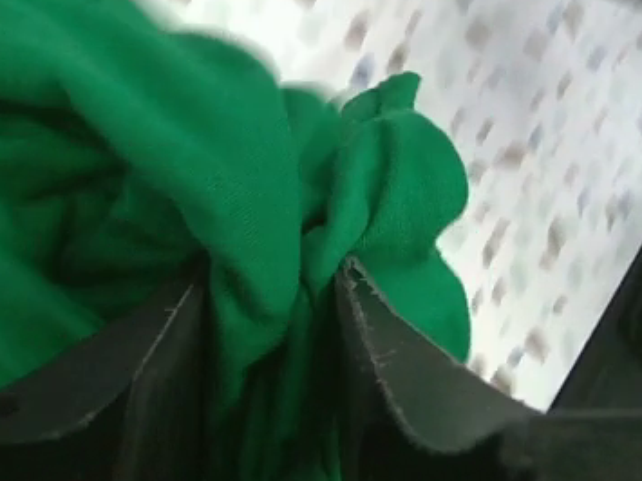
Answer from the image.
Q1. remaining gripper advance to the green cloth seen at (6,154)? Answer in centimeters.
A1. 2.6

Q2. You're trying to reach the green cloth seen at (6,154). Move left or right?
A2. left

